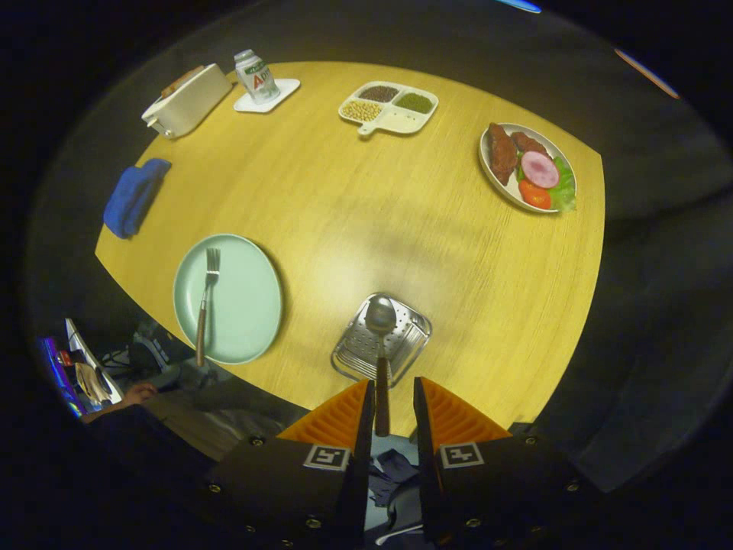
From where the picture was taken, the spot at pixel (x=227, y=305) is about 34.2 cm away.
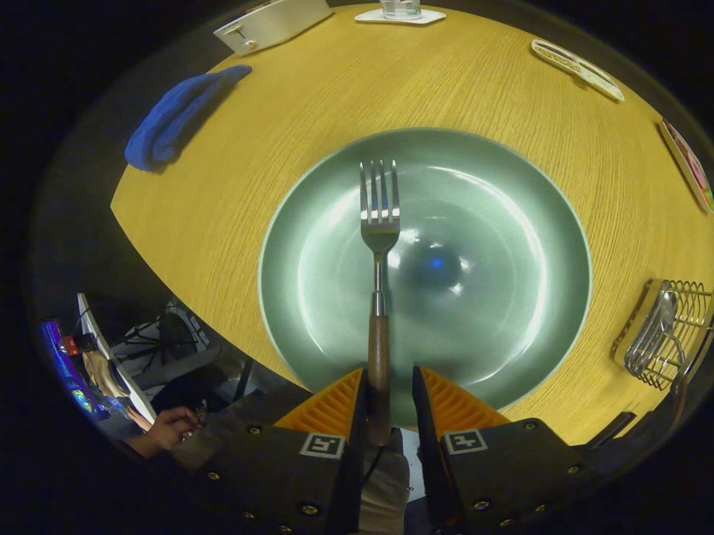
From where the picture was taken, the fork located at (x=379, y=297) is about 14.4 cm away.
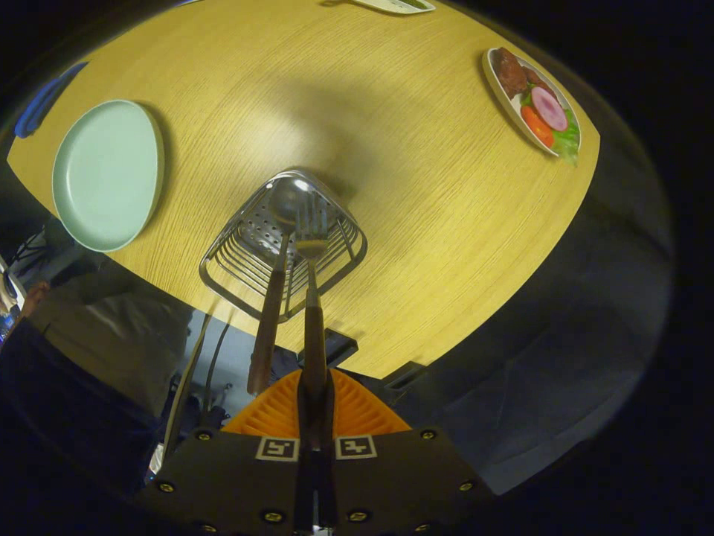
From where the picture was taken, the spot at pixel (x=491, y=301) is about 33.3 cm away.
